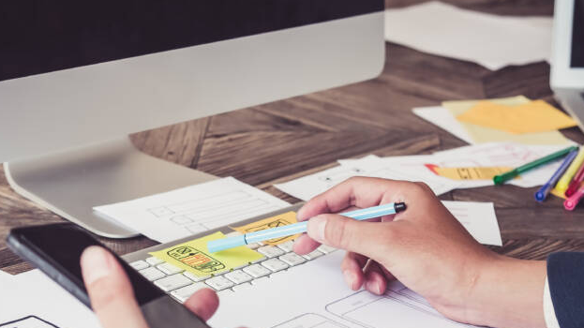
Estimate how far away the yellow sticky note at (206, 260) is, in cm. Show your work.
Opposite edges: (150, 253), (263, 258)
Physical size: about 10.1 cm
Apparent size = sqrt((263 - 150)^2 + (258 - 253)^2) = 113 px
Focal length: about 930 px
Depth = focal length * physical size / apparent size = 930 * 10.1 / 113 = 83.1 cm
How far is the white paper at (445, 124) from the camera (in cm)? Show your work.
Opposite edges: (412, 108), (474, 142)
Physical size: about 9.7 cm
Apparent size = sqrt((474 - 412)^2 + (142 - 108)^2) = 71 px
Depth = focal length * physical size / apparent size = 930 * 9.7 / 71 = 127.1 cm
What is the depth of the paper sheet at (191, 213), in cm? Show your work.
Opposite edges: (94, 210), (289, 205)
Physical size: about 19.8 cm
Apparent size = sqrt((289 - 94)^2 + (210 - 205)^2) = 195 px
Depth = focal length * physical size / apparent size = 930 * 19.8 / 195 = 94.4 cm
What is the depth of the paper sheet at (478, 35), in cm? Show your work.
Opposite edges: (385, 24), (551, 48)
Physical size: about 30.1 cm
Apparent size = sqrt((551 - 385)^2 + (48 - 24)^2) = 168 px
Depth = focal length * physical size / apparent size = 930 * 30.1 / 168 = 166.6 cm
